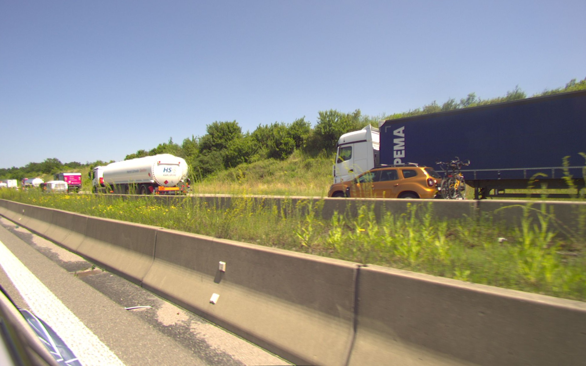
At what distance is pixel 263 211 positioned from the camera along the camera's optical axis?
17.9ft

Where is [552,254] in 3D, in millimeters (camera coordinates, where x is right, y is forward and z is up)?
(2067, 2383, -550)

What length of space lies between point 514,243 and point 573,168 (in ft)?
35.0

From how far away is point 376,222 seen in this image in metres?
3.58

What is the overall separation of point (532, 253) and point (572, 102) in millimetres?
11466

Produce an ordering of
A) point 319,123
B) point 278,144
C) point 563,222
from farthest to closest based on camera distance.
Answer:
point 278,144 → point 319,123 → point 563,222

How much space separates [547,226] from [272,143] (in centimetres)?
3980

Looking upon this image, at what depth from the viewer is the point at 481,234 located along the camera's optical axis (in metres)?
3.01

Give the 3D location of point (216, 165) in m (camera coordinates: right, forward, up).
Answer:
(-11.19, 47.44, 2.57)

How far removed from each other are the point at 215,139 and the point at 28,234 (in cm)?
4174

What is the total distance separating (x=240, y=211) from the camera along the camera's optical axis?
583 cm

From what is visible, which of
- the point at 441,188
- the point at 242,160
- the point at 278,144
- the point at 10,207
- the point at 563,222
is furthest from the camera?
the point at 242,160

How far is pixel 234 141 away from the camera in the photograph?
50.2 metres

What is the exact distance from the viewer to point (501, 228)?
3084 mm

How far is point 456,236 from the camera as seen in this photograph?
305cm

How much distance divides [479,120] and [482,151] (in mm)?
1211

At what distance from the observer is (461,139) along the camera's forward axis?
1239cm

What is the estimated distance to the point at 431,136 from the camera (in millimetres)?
13207

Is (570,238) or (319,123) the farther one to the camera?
(319,123)

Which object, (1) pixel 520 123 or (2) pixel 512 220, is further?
(1) pixel 520 123

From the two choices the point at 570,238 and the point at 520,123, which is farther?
the point at 520,123

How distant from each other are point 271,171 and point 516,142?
2832cm

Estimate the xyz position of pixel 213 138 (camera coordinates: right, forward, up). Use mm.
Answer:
(-12559, 51150, 7166)
